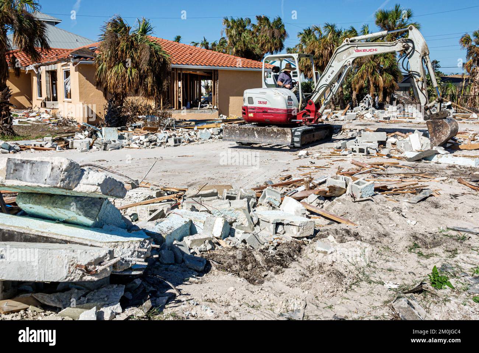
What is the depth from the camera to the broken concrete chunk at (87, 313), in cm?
365.8
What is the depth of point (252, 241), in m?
5.824
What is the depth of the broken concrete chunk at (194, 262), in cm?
512.9
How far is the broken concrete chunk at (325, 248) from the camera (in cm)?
562.1
